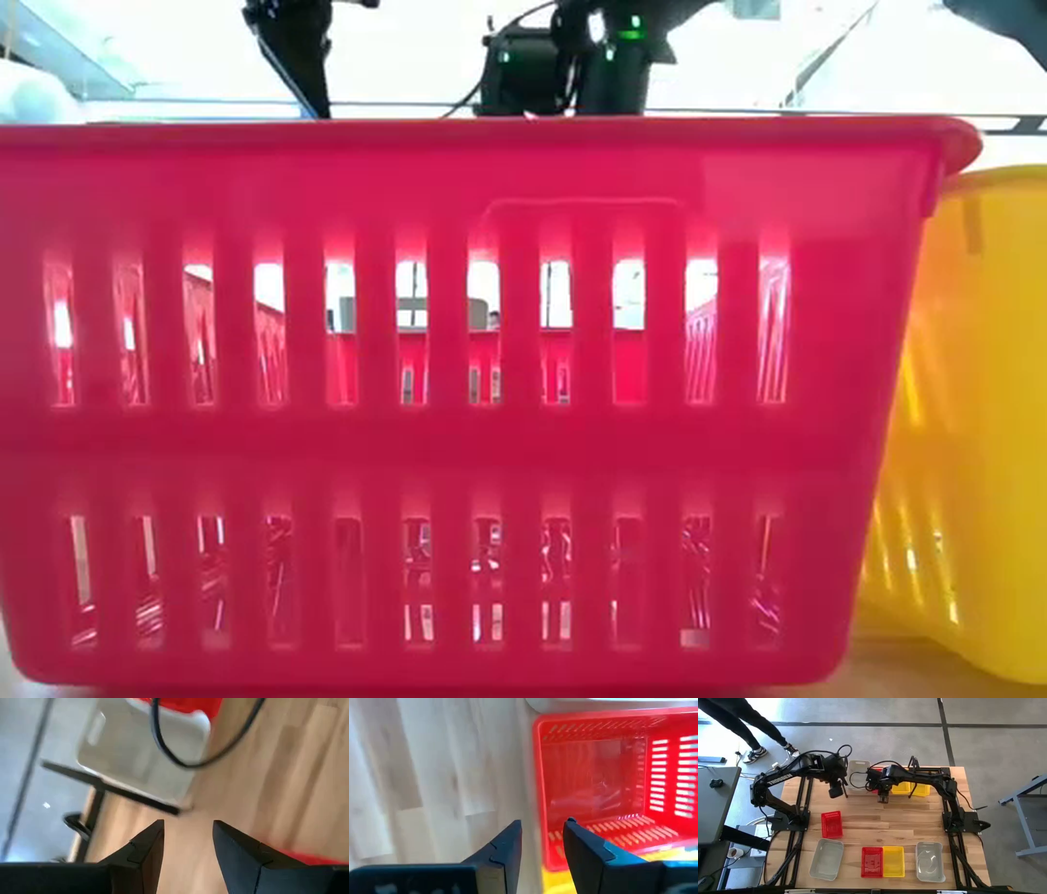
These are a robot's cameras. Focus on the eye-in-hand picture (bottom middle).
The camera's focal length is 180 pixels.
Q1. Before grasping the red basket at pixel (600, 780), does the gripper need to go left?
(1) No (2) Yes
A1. (1) No

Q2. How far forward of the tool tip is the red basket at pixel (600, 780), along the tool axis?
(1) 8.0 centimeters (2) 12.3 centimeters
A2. (2) 12.3 centimeters

